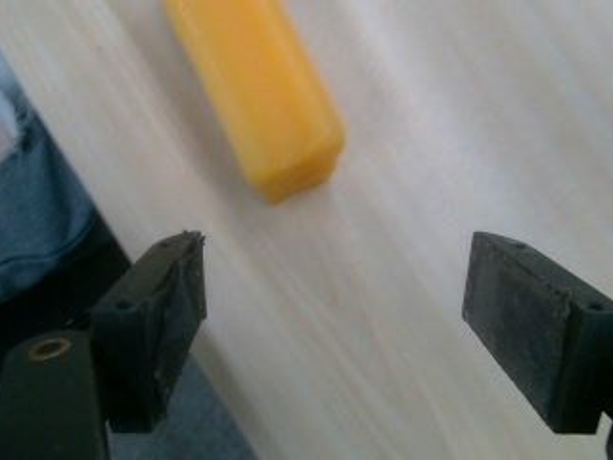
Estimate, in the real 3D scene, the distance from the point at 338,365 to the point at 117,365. 14.2 centimeters
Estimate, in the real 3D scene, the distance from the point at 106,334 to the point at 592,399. 8.2 centimeters
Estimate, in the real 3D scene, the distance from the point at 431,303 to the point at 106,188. 15.8 centimeters
